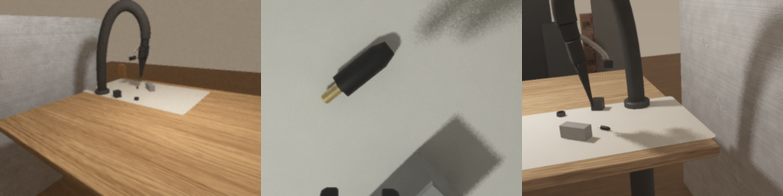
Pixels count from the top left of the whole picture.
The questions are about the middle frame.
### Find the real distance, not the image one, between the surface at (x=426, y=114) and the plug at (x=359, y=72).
4.4 centimeters

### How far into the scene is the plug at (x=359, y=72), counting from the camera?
16.8 centimeters

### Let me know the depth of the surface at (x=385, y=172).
19.3 centimeters

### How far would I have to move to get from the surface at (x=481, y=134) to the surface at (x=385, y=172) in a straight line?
5.4 centimeters

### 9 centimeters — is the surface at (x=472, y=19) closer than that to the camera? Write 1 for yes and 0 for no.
0

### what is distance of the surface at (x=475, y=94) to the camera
19.0 centimeters

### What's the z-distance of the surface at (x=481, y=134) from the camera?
19.5 centimeters

